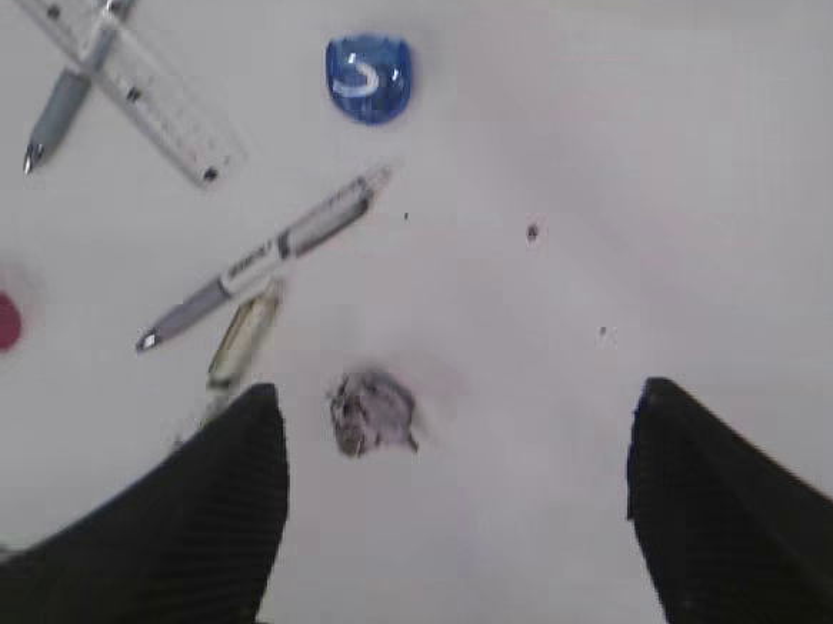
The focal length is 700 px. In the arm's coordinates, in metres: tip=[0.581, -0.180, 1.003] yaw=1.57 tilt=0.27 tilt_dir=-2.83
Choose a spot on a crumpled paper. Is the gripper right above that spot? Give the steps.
Crumpled paper: at (372, 413)
Where the gripper would land: (482, 233)
Error right in the picture ≈ -0.048 m
Error up in the picture ≈ -0.077 m
Picture right, in the arm's axes = (cos(yaw), sin(yaw)) = (cos(1.57), sin(1.57)) = (0.001, 1.000)
Picture up, in the arm's axes = (-sin(yaw), cos(yaw)) = (-1.000, 0.001)
Move = error right · picture right + error up · picture up = -0.048 · (0.001, 1.000) + (-0.077) · (-1.000, 0.001) = (0.077, -0.048) m
New position = tip + move = (0.581, -0.180) + (0.077, -0.048) = (0.658, -0.228) m
Distance to move = √(0.077² + (-0.048)²) = 0.091 m
Lined up (within 0.02 m)? 0.091 ≥ 0.02, so no
